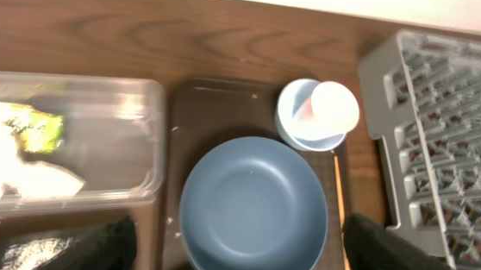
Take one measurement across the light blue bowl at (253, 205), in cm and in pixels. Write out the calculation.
Physical size: about 20.1 cm
Opposite edges: (180, 210), (327, 210)
Size in the image = 327 - 180 = 147 px
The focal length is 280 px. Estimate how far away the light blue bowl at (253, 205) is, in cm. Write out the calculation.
Distance from the camera = focal length * physical size / size in the image = 280 * 20.1 / 147 = 38.3 cm
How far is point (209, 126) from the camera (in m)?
0.44
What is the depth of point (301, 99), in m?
0.46
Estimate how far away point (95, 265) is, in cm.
7.0
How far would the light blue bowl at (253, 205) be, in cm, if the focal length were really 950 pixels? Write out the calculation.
Distance from the camera = focal length * physical size / size in the image = 950 * 20.1 / 147 = 129.9 cm
